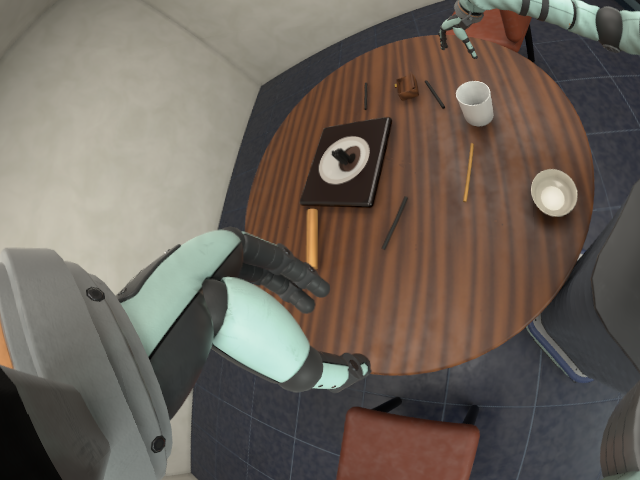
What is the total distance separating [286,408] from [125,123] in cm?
277.9

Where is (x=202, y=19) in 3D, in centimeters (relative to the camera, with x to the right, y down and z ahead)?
(-140.8, -264.2, 229.3)

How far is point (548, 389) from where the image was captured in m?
0.771

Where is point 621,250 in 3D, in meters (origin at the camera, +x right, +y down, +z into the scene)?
(0.475, 0.017, 0.238)

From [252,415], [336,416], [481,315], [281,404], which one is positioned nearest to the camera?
[481,315]

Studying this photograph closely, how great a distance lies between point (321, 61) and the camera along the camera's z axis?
8.767 feet

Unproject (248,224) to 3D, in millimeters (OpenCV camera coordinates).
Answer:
(-312, -68, 1160)

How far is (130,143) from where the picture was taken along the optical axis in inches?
79.12

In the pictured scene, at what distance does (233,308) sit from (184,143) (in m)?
2.980

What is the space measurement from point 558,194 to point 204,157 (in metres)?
2.986

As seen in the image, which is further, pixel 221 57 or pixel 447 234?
pixel 221 57

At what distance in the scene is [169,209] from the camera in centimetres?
234.1

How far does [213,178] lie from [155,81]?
1306 millimetres

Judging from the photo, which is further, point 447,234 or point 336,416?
point 336,416

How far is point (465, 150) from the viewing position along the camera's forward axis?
658 millimetres

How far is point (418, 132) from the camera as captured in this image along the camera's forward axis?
77.1 cm

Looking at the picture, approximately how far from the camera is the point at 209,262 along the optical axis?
0.269 feet

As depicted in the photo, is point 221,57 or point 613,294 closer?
point 613,294

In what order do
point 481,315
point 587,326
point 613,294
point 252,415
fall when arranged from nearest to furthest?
point 613,294 < point 587,326 < point 481,315 < point 252,415

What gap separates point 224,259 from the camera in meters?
0.090

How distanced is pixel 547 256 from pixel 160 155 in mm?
2889

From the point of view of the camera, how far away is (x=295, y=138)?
1.154 metres

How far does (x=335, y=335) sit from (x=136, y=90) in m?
2.887
